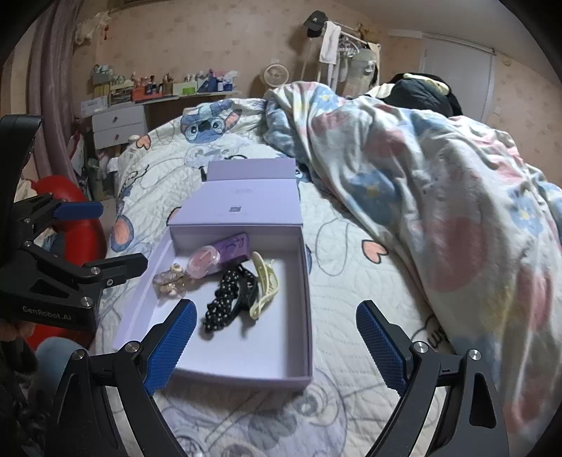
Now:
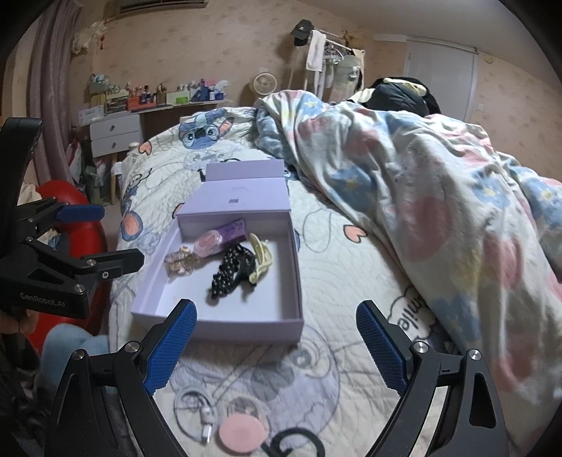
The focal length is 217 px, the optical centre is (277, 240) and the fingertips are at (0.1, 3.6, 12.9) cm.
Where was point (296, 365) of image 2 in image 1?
[300, 413]
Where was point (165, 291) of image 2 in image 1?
[154, 317]
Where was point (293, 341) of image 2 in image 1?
[298, 390]
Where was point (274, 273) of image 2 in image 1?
[280, 302]
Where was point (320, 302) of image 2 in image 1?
[332, 339]
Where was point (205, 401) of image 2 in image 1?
[197, 446]
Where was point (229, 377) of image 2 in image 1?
[225, 422]
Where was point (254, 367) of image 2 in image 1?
[252, 414]
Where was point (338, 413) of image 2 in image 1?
out of view
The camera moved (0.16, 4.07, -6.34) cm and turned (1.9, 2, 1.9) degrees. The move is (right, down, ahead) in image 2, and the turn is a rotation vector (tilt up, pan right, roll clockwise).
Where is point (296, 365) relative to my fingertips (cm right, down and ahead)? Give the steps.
Same point in image 1: (300, 413)
Lens distortion: too large to triangulate
Estimated depth ≈ 24.6 cm
Right of the camera ≈ 2.6 cm
Down from the camera ≈ 16.1 cm
From the fingertips = (right, down, depth) − fingertips = (2.6, 16.1, 24.6) − (0.1, 3.6, 12.9) = (2.5, 12.5, 11.7) cm
Between the fingers? no
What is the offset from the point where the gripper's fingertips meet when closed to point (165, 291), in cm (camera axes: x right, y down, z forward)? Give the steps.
Same point in image 1: (154, 317)
Lens distortion: too large to triangulate
Estimated depth ≈ 31.3 cm
Right of the camera ≈ -18.1 cm
Down from the camera ≈ 8.4 cm
From the fingertips = (right, down, depth) − fingertips = (-18.1, 8.4, 31.3) − (0.1, 3.6, 12.9) = (-18.2, 4.8, 18.4) cm
Between the fingers? no
